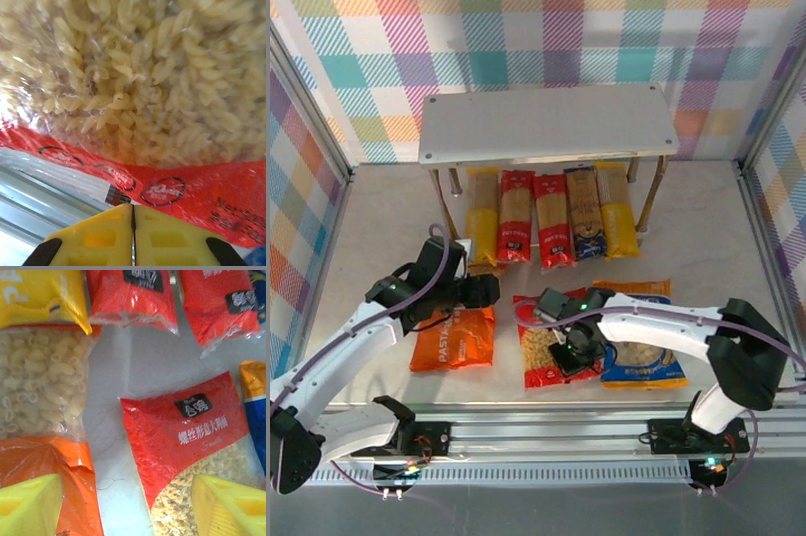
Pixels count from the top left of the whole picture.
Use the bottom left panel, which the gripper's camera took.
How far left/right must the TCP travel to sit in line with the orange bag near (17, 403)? left: 9.0 cm
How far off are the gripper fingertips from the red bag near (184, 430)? 15.3 cm
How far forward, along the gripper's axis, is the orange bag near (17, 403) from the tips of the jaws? 9.5 cm
